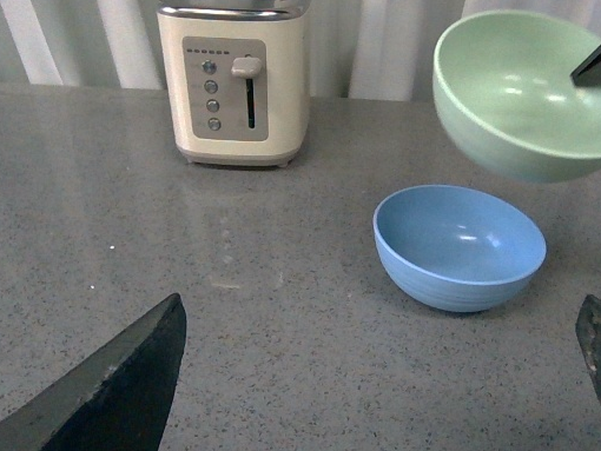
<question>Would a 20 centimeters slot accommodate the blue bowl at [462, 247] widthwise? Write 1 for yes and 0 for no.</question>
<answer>1</answer>
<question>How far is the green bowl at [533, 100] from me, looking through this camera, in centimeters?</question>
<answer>37 centimeters.</answer>
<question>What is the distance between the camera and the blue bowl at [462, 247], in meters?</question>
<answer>0.42 meters.</answer>
